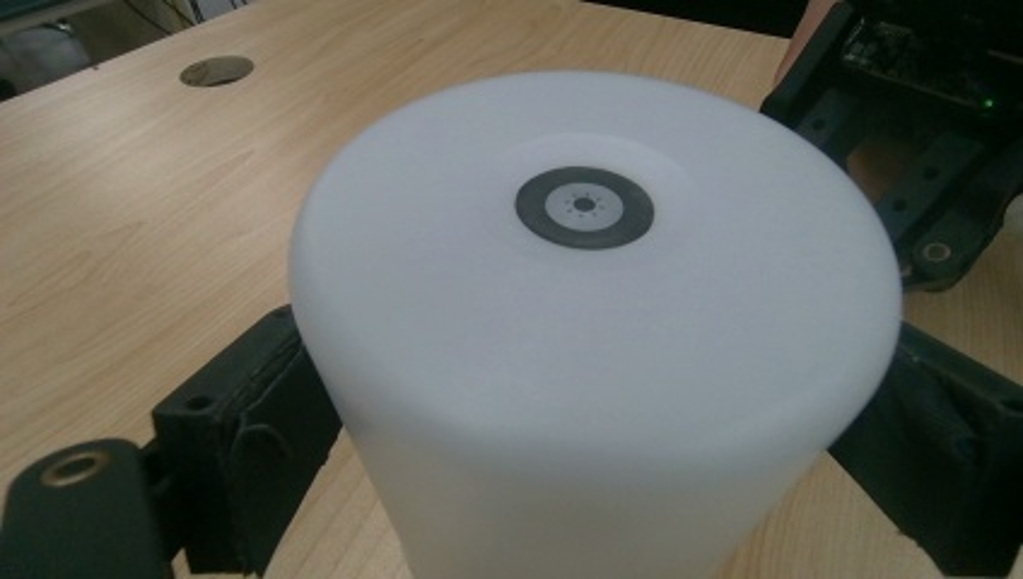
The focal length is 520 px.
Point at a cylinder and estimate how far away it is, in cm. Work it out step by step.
Location: (592, 326)
Edge pixels: (297, 325), (898, 325)
Span in pixels = 898 - 297 = 601 px
Real span ≈ 6.2 cm
Distance = focal length · real span / span in pixels = 520 · 6.2 / 601 = 5.4 cm
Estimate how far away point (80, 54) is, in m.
1.724
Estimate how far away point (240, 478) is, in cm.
6.5
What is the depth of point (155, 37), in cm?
139.9
